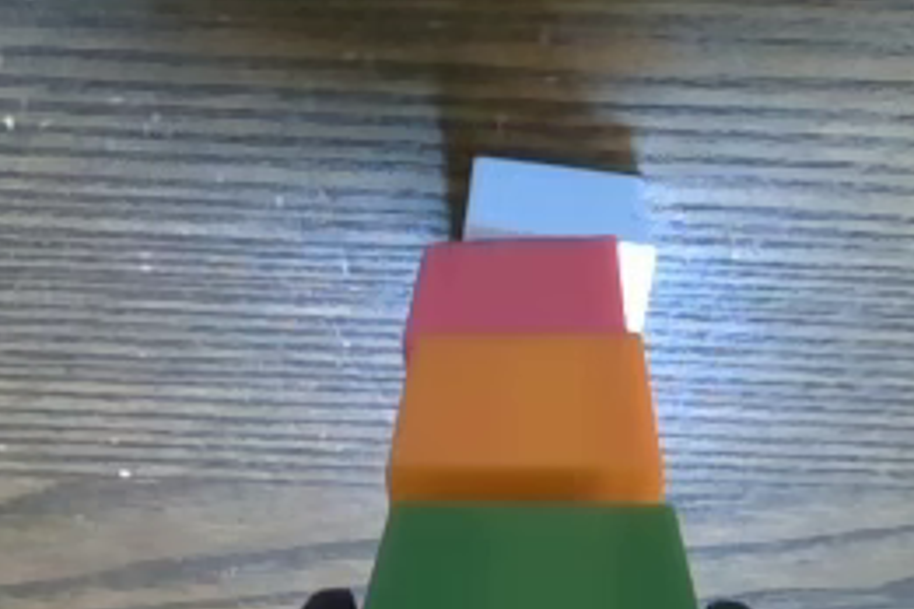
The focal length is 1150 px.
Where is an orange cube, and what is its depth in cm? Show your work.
Location: (530, 425)
Endpoints: (400, 418), (653, 418)
Apparent span = 653 - 400 = 253 px
True span ≈ 2.4 cm
Distance from the camera = focal length * true span / apparent span = 1150 * 2.4 / 253 = 10.9 cm
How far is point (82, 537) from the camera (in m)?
0.208
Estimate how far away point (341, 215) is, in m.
0.178
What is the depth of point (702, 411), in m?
0.194
